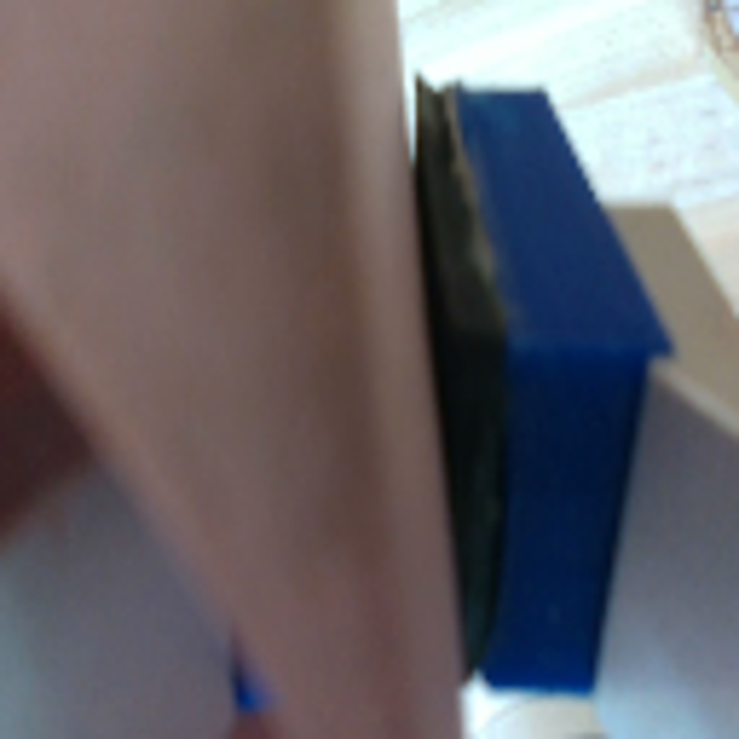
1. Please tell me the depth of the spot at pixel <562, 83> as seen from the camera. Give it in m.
0.230 meters
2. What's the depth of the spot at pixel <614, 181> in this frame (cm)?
24.5 centimeters
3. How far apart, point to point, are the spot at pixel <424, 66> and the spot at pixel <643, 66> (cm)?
7.0 centimeters
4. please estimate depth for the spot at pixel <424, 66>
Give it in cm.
22.7 centimeters
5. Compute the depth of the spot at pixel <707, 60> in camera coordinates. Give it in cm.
22.8 centimeters
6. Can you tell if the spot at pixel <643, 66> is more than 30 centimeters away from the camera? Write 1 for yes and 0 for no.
0
